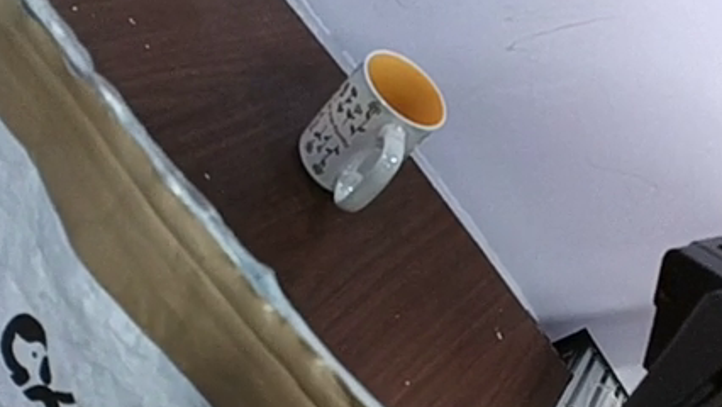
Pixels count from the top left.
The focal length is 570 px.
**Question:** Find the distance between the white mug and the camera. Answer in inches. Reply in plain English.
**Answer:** 18.4 inches.

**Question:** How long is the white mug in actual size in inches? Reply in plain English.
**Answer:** 5.5 inches, roughly.

